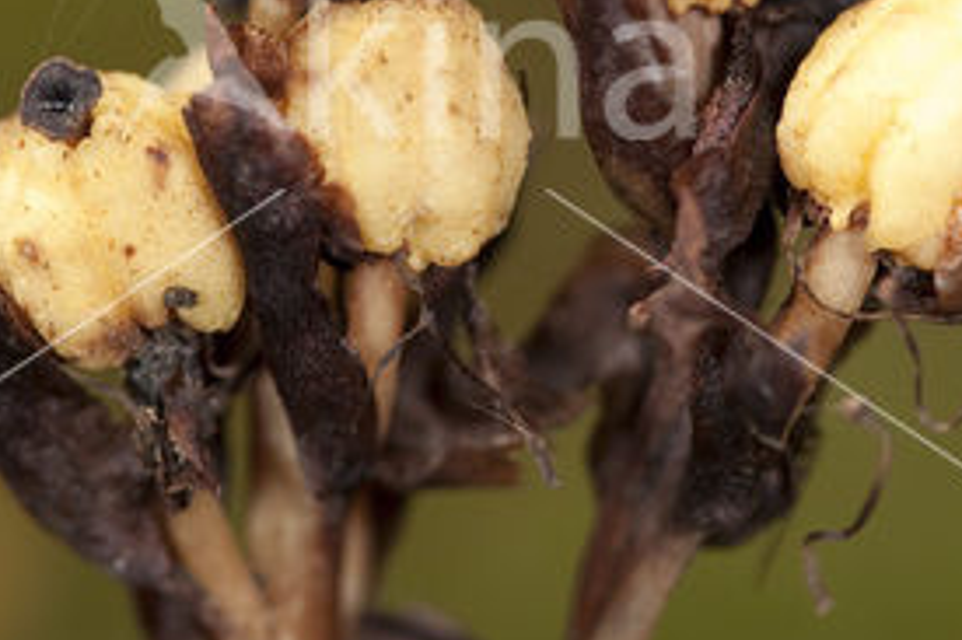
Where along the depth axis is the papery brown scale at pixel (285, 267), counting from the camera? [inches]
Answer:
3.2 inches
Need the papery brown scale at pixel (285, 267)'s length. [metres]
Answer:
0.011 metres
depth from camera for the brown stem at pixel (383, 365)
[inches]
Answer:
3.4 inches
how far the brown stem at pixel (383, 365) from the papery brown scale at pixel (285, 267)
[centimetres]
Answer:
0.6 centimetres
